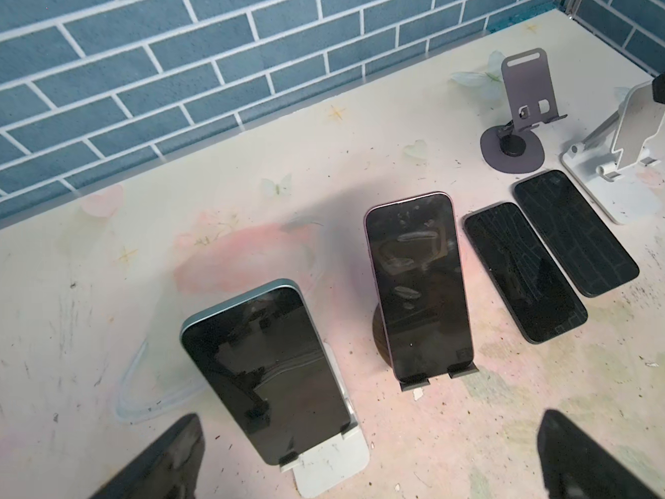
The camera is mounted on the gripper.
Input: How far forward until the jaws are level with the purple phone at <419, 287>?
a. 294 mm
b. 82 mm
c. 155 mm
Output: c
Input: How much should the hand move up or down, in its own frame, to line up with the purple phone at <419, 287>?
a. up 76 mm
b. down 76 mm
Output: b
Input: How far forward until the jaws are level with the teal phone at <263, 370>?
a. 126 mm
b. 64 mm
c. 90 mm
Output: c
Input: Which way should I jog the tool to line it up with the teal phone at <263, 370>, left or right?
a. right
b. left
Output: b
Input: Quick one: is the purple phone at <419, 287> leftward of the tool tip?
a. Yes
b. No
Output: b
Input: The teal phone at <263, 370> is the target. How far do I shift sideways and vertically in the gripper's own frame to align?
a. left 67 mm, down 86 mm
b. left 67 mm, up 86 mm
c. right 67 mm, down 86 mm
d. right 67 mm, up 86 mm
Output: a
